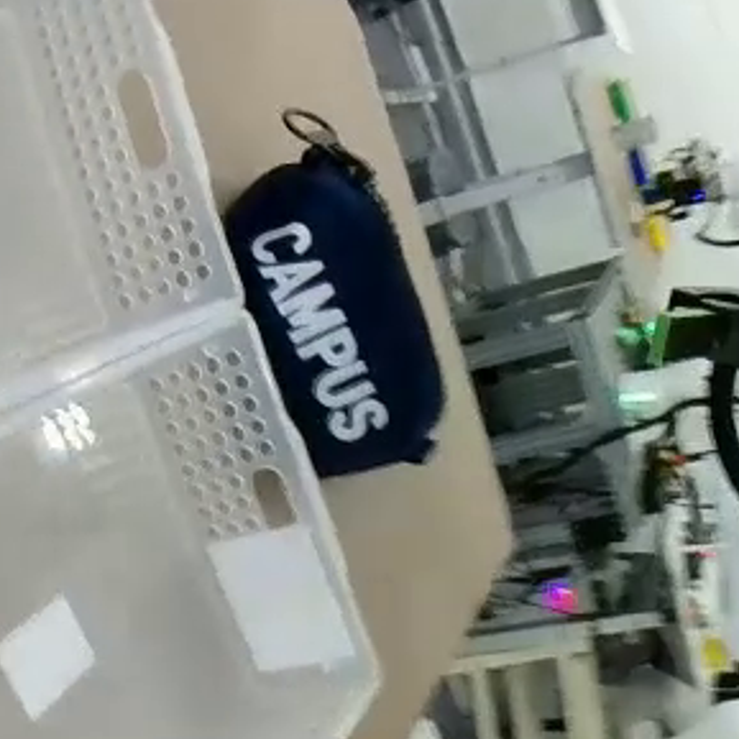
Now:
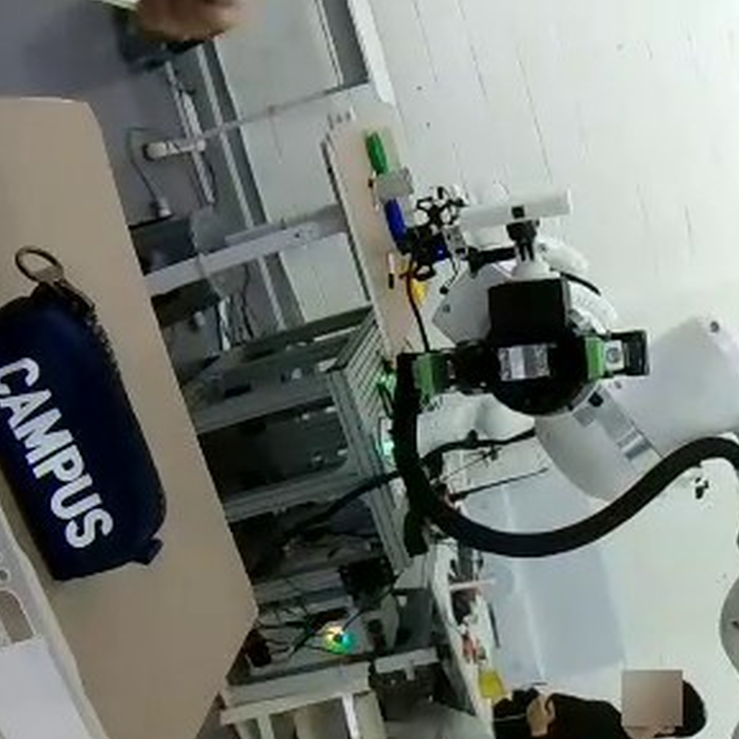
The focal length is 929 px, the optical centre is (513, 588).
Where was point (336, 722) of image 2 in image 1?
[548, 682]
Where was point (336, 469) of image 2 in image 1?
[571, 422]
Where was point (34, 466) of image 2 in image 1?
[298, 347]
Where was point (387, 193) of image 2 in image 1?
[631, 140]
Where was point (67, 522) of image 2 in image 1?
[333, 412]
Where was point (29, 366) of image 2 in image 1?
[299, 232]
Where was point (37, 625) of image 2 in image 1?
[302, 510]
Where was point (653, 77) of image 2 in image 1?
out of view
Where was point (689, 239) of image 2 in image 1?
out of view
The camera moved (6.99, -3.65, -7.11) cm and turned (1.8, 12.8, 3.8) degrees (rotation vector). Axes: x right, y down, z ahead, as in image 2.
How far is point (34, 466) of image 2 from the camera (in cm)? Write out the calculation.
Match in image 1: (298, 347)
Lens distortion: too large to triangulate
Depth by eye ~ 59.4 cm
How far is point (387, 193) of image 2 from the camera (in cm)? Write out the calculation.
Match in image 1: (631, 140)
Lens distortion: too large to triangulate
Depth by eye ~ 249.9 cm
